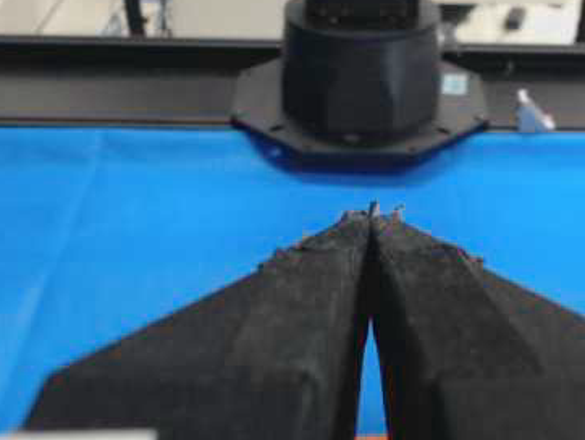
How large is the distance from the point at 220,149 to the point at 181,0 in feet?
2.614

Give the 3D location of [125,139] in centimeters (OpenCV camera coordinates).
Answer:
(-13.1, -6.3, 81.3)

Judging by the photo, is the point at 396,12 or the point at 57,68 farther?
the point at 57,68

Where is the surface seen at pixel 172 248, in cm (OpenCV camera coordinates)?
(-8.0, 1.9, 69.0)

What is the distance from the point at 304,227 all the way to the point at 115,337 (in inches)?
6.34

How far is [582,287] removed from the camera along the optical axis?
644mm

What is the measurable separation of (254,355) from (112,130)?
75.8cm

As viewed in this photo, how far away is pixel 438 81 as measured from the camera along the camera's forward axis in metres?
0.789

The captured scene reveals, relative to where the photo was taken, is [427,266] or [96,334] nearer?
[427,266]

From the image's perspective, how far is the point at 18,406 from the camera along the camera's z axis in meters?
0.563

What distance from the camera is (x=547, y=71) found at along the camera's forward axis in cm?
93.1

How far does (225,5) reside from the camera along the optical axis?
155.0cm

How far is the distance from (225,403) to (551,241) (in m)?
0.639

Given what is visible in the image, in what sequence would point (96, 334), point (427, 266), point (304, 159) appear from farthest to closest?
point (304, 159) → point (96, 334) → point (427, 266)

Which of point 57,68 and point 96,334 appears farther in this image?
point 57,68

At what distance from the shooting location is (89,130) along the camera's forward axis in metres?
0.829

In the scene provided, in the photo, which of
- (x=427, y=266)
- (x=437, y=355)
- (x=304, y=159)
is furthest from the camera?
(x=304, y=159)

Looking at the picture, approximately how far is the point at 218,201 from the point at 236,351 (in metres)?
0.657

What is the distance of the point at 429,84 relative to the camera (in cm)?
77.1

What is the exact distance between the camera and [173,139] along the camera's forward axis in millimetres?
813

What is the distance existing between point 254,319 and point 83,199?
66.8 centimetres

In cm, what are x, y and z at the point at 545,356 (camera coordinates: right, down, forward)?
(2.2, 1.2, 8.8)

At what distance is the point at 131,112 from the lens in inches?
34.13
